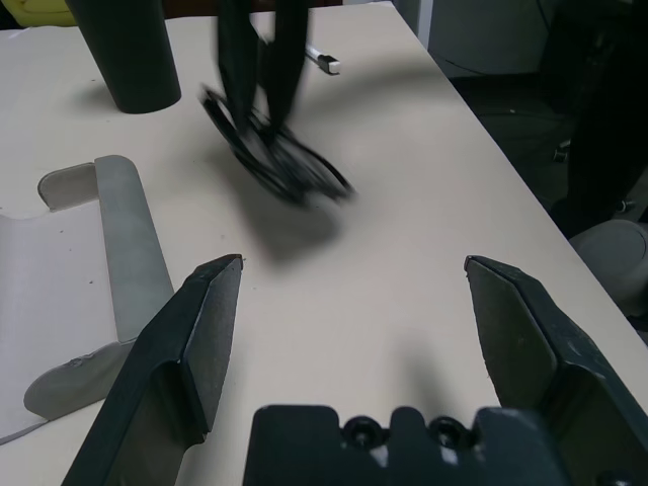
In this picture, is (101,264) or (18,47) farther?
(18,47)

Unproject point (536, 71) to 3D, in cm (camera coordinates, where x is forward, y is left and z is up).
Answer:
(229.2, -124.1, 100.4)

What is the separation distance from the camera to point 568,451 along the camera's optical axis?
78 mm

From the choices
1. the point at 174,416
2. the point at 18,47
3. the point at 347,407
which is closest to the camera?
the point at 174,416

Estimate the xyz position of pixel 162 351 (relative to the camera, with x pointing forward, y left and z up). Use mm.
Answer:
(81, 33, -22)

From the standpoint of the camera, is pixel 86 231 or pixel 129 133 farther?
pixel 129 133

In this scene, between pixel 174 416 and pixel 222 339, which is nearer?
pixel 174 416

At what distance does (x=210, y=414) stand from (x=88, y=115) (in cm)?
40.2

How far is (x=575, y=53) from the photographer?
2.018m

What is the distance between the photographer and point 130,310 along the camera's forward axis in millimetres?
164

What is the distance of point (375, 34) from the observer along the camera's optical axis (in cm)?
53.3

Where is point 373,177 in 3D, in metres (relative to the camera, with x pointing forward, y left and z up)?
(0.272, -0.034, 0.045)

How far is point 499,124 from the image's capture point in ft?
6.528

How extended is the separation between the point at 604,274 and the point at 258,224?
0.347 metres

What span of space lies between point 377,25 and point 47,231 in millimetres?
504

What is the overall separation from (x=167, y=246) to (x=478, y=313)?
0.178m

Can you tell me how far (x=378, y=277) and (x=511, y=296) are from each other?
0.106m

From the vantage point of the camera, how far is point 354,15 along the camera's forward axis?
609 millimetres

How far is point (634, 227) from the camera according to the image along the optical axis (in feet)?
1.260

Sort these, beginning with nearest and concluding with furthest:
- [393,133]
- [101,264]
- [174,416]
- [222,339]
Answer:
[174,416] < [222,339] < [101,264] < [393,133]

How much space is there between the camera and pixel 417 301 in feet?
0.615

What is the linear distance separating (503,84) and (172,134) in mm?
2470

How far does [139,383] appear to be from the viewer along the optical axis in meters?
0.074
